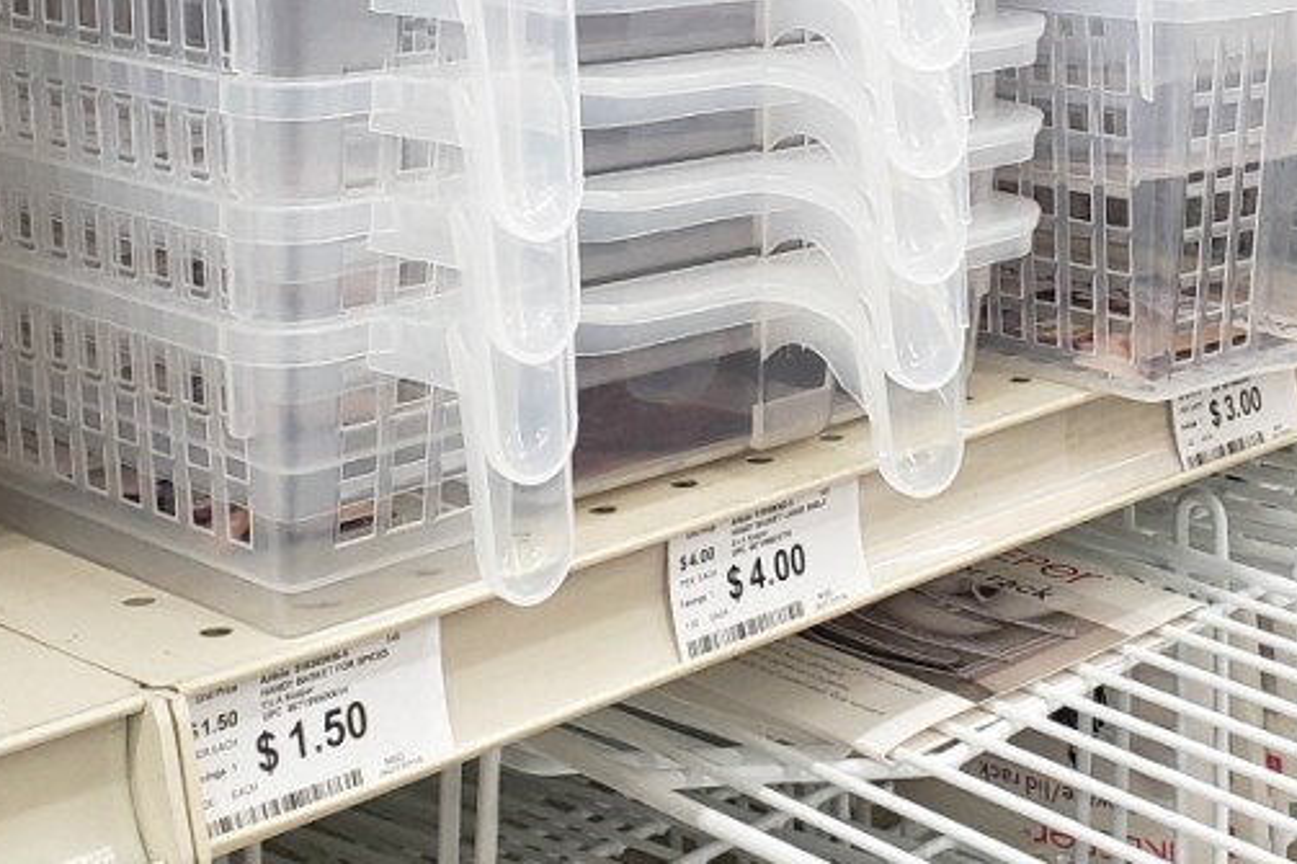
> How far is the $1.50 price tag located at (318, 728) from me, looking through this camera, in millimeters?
Roughly 709 millimeters.
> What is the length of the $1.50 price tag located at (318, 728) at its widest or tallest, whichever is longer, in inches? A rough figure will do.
Roughly 2 inches.
